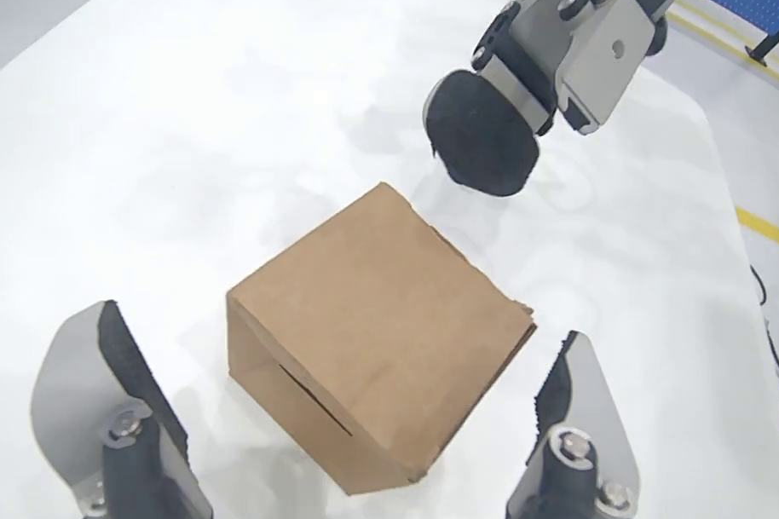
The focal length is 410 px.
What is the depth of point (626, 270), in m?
0.307
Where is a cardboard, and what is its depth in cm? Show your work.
Location: (368, 337)
Opposite edges: (275, 256), (461, 422)
Apparent size = √((461 − 275)² + (422 − 256)²) = 249 px
Physical size ≈ 8.4 cm
Depth = focal length × physical size ÷ apparent size = 410 × 8.4 ÷ 249 = 13.8 cm
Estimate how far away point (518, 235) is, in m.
0.291
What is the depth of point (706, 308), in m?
0.315
